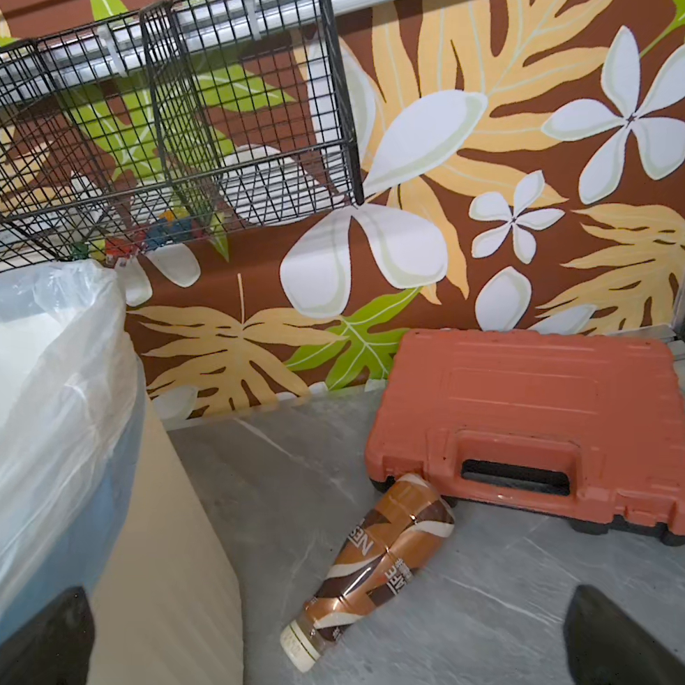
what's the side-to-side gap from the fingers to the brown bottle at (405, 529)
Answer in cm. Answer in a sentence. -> The lateral shift required before the jaws line up with the brown bottle is 6.8 cm to the right.
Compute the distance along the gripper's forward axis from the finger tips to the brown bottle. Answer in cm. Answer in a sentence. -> The along-axis distance from the fingertips to the brown bottle works out to 20.9 cm.
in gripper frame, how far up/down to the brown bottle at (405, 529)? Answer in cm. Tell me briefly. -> Go 20.2 cm down.
